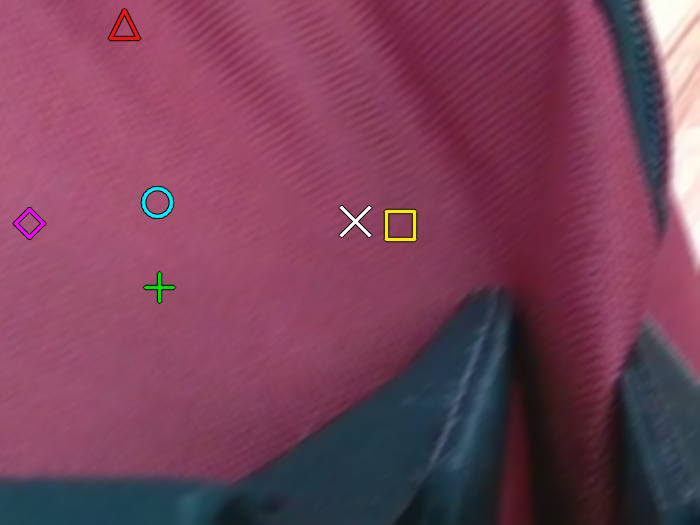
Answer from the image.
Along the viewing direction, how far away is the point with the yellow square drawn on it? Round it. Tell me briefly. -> Close to 16 centimetres.
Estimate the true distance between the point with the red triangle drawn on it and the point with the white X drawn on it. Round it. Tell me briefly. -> Around 5 centimetres.
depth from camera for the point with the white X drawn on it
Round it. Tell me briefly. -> Estimated at 16 centimetres.
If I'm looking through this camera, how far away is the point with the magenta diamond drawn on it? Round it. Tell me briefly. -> Depth: 16 centimetres.
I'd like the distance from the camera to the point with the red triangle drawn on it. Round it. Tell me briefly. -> The depth is 16 centimetres.
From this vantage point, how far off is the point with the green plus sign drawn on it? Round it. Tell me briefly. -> 16 centimetres.
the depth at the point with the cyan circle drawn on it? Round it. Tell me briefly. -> That's 16 centimetres.
